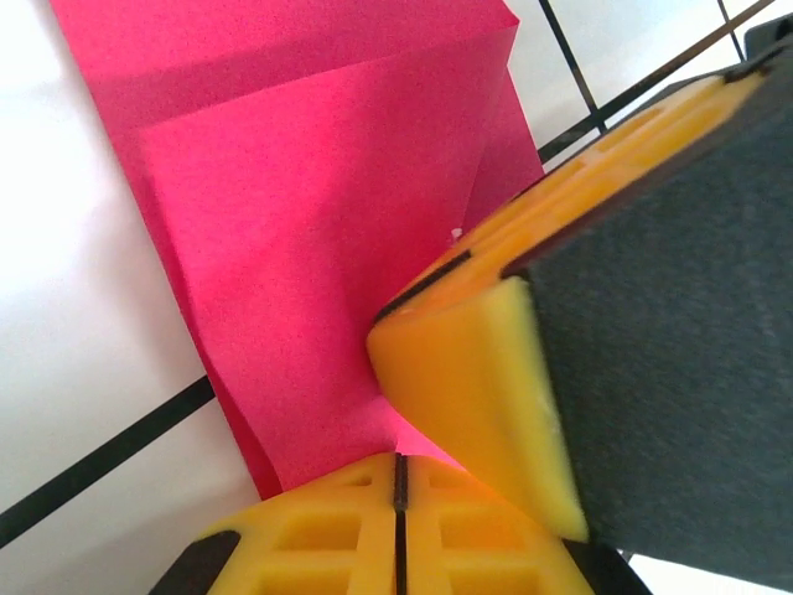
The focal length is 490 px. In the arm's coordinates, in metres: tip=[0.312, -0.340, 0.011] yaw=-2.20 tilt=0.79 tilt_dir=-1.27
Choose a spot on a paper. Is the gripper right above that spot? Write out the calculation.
Paper: pixel (306, 145)
Going straight down, the gripper lands at: (401, 478)
Gap right in the image ≈ -0.024 m
Gap up in the image ≈ 0.060 m
Image right, in the arm's axes = (cos(yaw), sin(yaw)) = (cos(-2.20), sin(-2.20)) = (-0.589, -0.808)
Image up, in the arm's axes = (-sin(yaw), cos(yaw)) = (0.808, -0.589)
Move = gap right × image right + gap up × image up = -0.024 × (-0.589, -0.808) + 0.060 × (0.808, -0.589) = (0.063, -0.016) m
Target = tip + move = (0.312, -0.340) + (0.063, -0.016) = (0.375, -0.356) m
Distance to move = √(0.063² + (-0.016)²) = 0.065 m
Lined up (within 0.02 m)? 0.065 ≥ 0.02, so no
